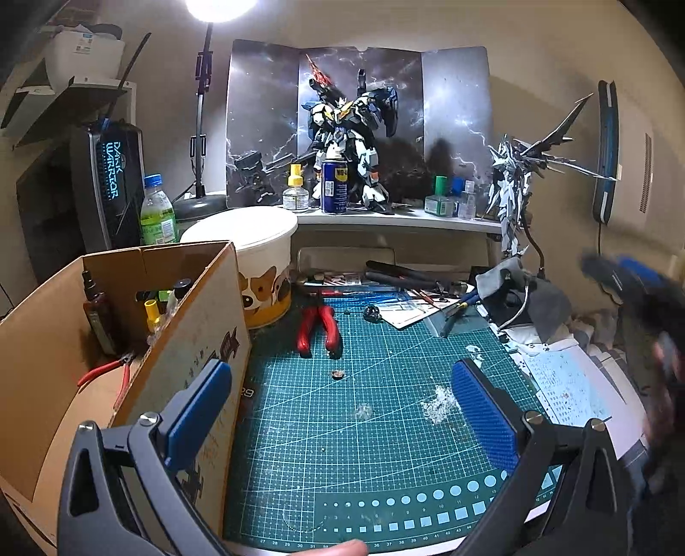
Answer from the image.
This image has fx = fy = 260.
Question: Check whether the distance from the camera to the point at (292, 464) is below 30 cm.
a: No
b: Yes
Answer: b

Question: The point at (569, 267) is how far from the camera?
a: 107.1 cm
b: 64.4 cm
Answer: b

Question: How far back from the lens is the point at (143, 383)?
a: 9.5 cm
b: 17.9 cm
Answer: a

